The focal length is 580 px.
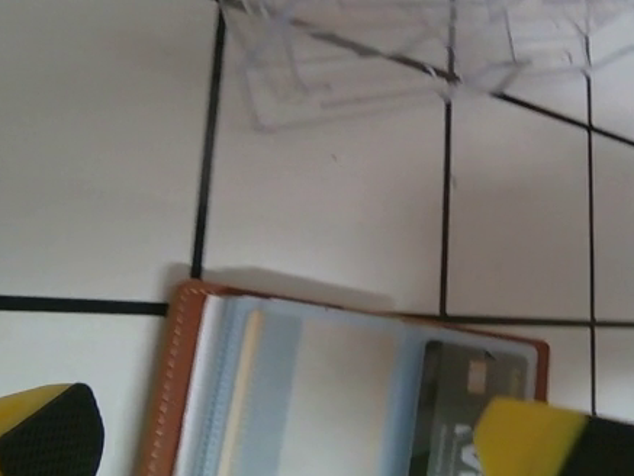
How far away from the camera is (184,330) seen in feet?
0.54

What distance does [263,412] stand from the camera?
17.0 centimetres

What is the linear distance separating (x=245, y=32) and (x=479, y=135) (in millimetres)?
110

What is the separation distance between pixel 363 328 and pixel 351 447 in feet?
0.12

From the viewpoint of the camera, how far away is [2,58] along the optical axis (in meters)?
0.15

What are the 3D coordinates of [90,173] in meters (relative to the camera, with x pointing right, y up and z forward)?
(-0.062, 0.018, 0.162)

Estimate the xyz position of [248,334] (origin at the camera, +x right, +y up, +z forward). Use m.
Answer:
(-0.019, -0.028, 0.170)

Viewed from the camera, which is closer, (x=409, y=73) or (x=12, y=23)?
(x=12, y=23)

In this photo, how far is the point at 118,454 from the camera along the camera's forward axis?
6.38 inches

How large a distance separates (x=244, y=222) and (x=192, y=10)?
6.8 cm

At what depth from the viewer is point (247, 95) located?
186mm

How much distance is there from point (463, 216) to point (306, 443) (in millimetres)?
110

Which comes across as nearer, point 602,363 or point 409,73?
point 409,73

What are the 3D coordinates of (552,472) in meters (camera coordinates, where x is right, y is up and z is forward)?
(0.056, -0.055, 0.134)

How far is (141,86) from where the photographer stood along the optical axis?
17.0cm

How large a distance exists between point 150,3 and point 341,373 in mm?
127

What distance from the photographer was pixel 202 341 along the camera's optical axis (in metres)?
0.17

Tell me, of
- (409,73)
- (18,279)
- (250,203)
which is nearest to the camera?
(18,279)

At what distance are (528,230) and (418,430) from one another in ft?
0.36

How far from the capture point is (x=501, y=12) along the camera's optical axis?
0.25 metres

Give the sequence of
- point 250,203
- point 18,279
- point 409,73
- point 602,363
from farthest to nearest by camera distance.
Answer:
point 602,363 → point 409,73 → point 250,203 → point 18,279

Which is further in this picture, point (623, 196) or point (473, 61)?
point (623, 196)

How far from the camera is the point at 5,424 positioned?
0.08 meters
